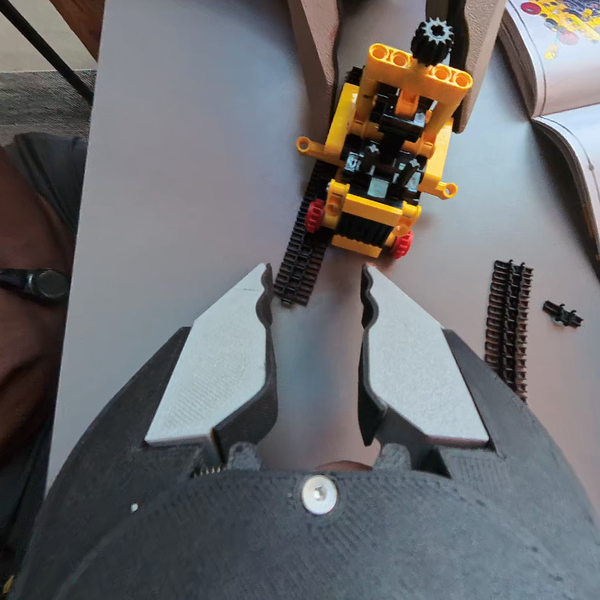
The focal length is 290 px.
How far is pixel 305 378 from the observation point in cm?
15.6

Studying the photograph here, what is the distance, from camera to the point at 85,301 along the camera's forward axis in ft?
0.554

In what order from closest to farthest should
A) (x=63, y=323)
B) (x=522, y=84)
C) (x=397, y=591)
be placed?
(x=397, y=591) < (x=522, y=84) < (x=63, y=323)

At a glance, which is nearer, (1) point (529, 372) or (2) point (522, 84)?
(1) point (529, 372)

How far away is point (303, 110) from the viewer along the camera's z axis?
0.181m

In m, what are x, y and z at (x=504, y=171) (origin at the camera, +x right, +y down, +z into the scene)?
(0.125, -0.078, 0.167)

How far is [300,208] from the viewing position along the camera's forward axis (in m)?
0.169

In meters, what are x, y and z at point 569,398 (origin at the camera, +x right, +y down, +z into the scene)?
(0.143, 0.052, 0.146)

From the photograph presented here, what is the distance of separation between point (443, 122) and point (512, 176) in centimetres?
8.9

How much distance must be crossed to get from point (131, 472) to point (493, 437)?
0.074 meters

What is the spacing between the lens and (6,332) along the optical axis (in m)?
0.239

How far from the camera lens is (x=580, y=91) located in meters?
0.165

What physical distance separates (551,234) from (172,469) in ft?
0.693

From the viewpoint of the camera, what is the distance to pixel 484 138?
0.171 metres

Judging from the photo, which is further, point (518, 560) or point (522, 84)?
point (522, 84)

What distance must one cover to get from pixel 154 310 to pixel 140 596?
0.141 metres

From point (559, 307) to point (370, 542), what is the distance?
0.563 ft

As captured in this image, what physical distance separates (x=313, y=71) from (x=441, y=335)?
0.127 metres

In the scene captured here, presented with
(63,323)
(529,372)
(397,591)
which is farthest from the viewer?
(63,323)

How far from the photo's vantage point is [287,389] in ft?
0.509

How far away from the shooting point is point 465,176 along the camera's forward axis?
0.168 meters

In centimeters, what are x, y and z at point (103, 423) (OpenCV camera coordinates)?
(-4.3, 2.7, 6.8)

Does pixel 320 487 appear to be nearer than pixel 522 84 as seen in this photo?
Yes
